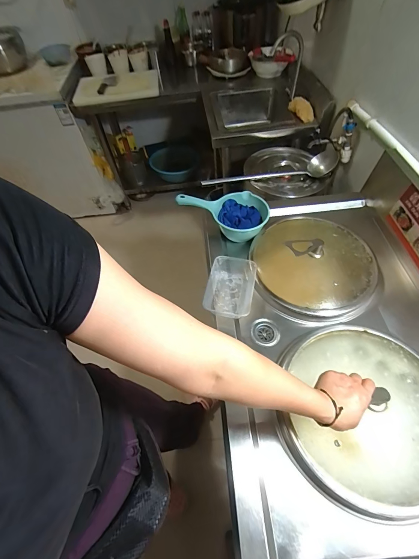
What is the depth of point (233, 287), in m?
0.660
